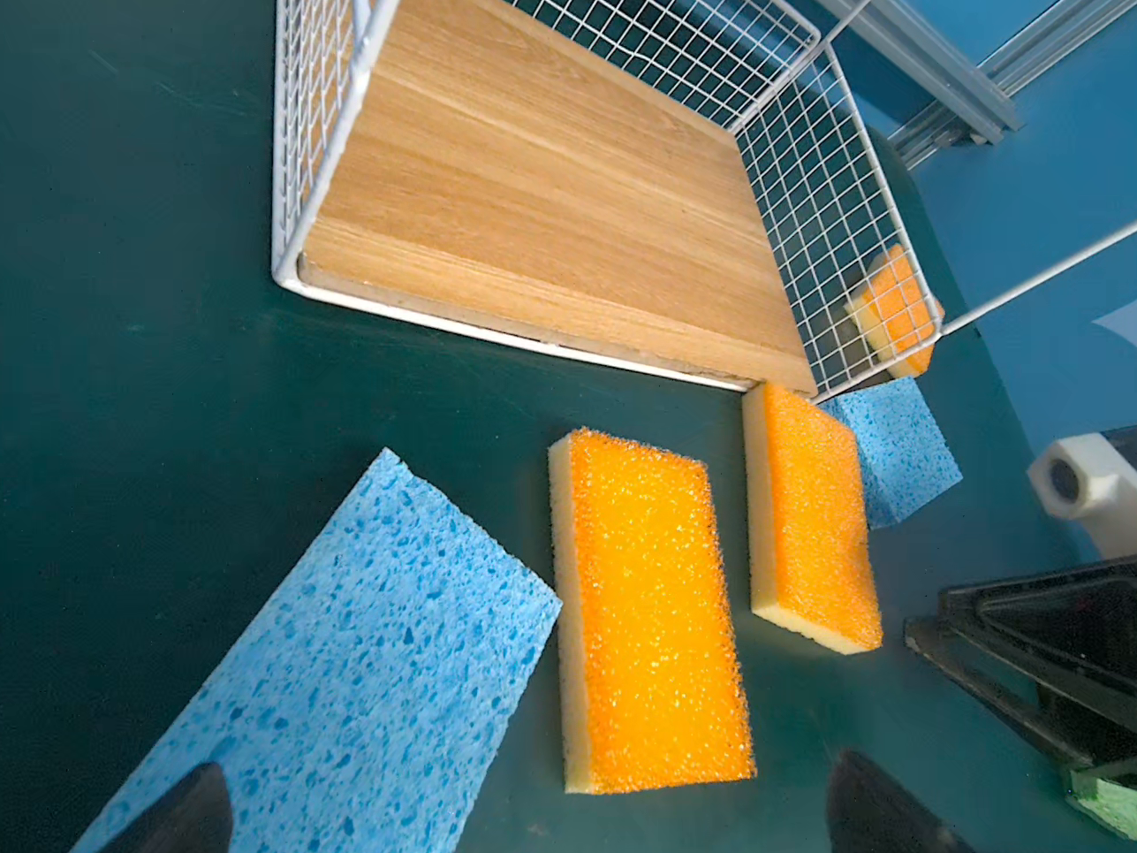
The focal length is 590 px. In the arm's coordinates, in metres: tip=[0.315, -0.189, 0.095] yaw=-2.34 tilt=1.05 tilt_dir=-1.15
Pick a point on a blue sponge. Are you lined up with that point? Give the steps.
Blue sponge: pixel (353, 681)
Spot straight below the gripper: (366, 787)
Gap right in the image ≈ -0.006 m
Gap up in the image ≈ 0.022 m
Image right, in the arm's axes = (cos(yaw), sin(yaw)) = (cos(-2.34), sin(-2.34)) = (-0.696, -0.718)
Image up, in the arm's axes = (-sin(yaw), cos(yaw)) = (0.718, -0.696)
Move = gap right × image right + gap up × image up = -0.006 × (-0.696, -0.718) + 0.022 × (0.718, -0.696) = (0.020, -0.011) m
New position = tip + move = (0.315, -0.189) + (0.020, -0.011) = (0.335, -0.200) m
Distance to move = √(0.020² + (-0.011)²) = 0.023 m
Lined up (within 0.02 m)? 0.023 ≥ 0.02, so no
